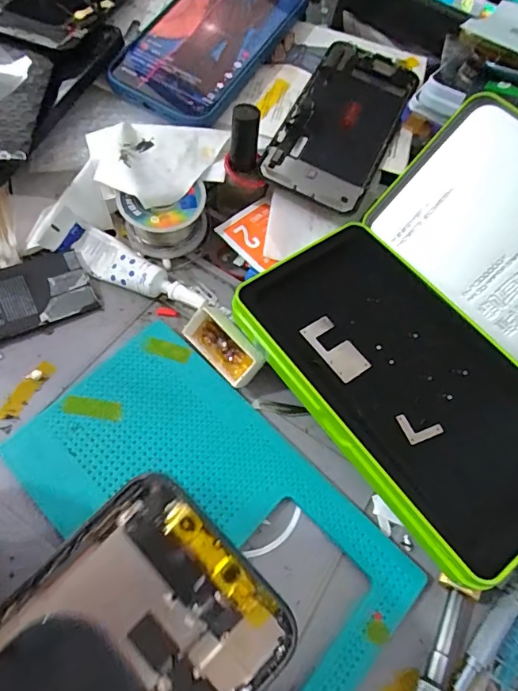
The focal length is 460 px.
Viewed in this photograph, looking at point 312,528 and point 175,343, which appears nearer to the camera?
point 312,528

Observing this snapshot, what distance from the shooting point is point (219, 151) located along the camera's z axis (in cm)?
30.1

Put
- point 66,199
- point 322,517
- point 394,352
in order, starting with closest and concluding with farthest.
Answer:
point 322,517
point 394,352
point 66,199

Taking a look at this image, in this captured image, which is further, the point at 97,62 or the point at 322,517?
the point at 97,62

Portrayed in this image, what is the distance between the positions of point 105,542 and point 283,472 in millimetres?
108

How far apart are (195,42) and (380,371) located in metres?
0.266

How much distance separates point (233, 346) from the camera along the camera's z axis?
0.874 ft

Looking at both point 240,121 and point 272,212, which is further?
point 272,212

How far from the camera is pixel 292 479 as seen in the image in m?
0.241

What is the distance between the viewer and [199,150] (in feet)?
0.979

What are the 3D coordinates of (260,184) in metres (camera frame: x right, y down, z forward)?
(0.001, -0.105, 0.299)

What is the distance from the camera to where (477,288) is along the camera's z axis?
0.893 ft

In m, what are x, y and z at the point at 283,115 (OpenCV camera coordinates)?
(0.018, -0.161, 0.321)

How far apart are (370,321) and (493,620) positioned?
157 mm

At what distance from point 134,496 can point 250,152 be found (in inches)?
8.81

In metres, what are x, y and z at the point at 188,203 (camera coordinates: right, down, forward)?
(-0.044, -0.088, 0.283)

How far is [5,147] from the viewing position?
0.265 metres

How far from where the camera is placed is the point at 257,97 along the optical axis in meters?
0.324

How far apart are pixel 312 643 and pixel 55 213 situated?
27.6 cm

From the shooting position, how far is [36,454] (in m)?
0.233

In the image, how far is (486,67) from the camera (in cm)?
28.1

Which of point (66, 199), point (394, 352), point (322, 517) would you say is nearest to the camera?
point (322, 517)

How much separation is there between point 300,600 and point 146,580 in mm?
95
